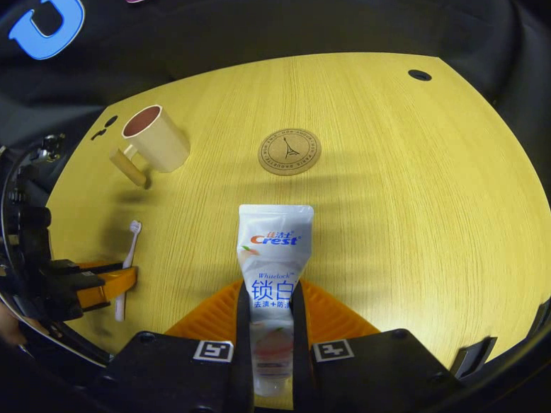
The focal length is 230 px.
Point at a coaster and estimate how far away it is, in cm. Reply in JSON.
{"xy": [290, 150], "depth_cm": 32.4}
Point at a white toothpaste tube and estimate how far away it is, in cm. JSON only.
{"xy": [273, 257], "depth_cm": 13.1}
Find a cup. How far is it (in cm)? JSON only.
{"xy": [156, 138], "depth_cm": 29.8}
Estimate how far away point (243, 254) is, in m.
0.13
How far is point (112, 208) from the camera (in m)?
0.35
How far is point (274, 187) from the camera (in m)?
0.29
